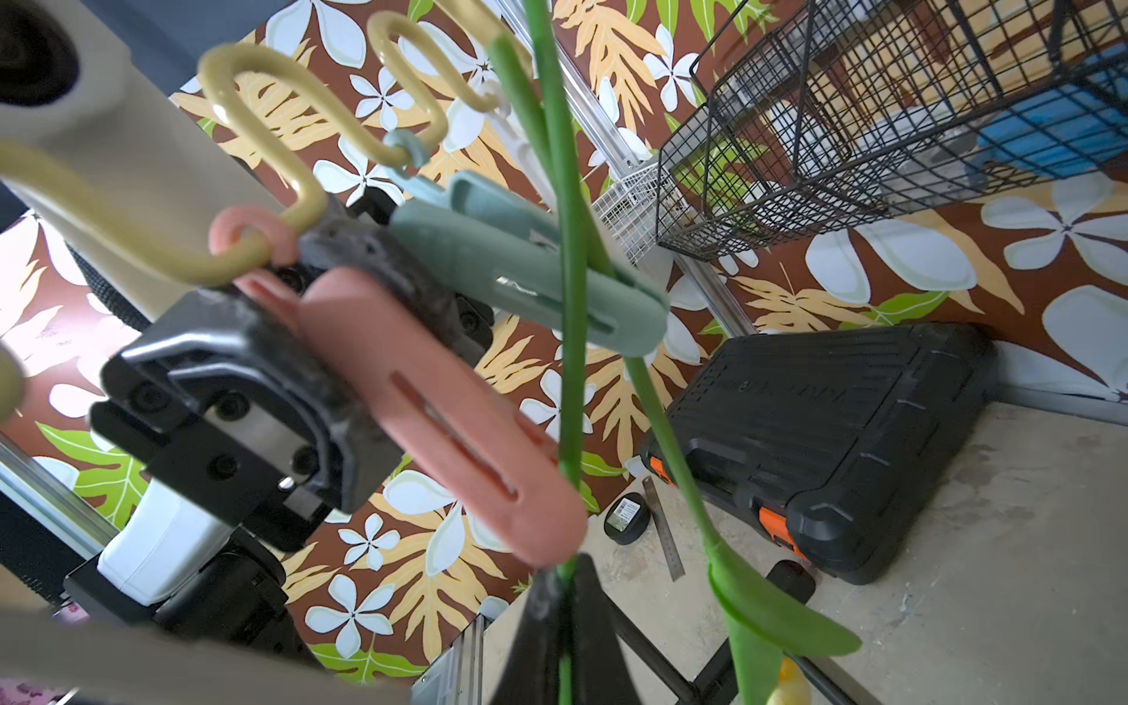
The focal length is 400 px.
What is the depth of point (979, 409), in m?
0.389
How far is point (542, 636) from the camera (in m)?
0.069
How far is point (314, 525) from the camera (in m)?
0.130
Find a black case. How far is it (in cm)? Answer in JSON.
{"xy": [824, 424], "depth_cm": 42.3}
